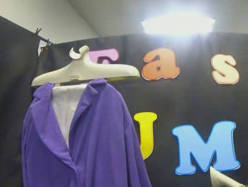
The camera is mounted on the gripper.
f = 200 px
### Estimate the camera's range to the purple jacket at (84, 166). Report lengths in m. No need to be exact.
0.48

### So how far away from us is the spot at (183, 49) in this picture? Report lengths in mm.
1187

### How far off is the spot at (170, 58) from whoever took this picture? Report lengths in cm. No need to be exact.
119

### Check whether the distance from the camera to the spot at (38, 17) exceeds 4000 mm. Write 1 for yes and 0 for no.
0

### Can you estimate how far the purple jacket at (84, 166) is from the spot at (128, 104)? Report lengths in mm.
692

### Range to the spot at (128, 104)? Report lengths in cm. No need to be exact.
115

